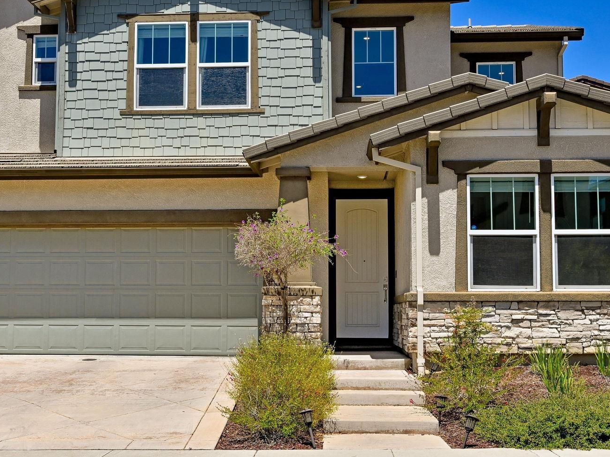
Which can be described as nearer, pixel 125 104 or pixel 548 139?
pixel 548 139

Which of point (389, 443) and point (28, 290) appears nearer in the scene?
point (389, 443)

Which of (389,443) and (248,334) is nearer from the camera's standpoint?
(389,443)

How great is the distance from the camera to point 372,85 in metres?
14.7

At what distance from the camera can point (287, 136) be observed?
11802 millimetres

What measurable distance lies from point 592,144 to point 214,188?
6231 mm

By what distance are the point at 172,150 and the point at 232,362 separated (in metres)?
4.56

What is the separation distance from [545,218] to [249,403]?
514cm

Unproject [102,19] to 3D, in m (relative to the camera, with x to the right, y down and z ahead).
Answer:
(-3.71, -3.82, 13.99)

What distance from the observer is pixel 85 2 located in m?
14.1

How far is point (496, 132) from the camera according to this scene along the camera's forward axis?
443 inches

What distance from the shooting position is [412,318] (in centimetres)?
1107

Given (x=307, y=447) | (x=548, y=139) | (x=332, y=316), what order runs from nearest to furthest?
(x=307, y=447), (x=548, y=139), (x=332, y=316)

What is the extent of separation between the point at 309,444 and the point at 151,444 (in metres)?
1.73

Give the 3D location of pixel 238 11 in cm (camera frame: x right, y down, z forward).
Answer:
(-120, -393, 1391)

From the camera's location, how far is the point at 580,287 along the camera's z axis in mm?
11099

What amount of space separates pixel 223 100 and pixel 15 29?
4.61m

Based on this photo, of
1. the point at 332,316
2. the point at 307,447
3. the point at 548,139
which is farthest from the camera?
the point at 332,316

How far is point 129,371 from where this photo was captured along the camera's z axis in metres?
12.3

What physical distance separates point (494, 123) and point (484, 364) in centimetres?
367

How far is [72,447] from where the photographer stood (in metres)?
8.36

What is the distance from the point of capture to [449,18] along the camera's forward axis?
1482 cm

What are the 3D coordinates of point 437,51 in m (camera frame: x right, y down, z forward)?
(2.50, -3.36, 14.69)
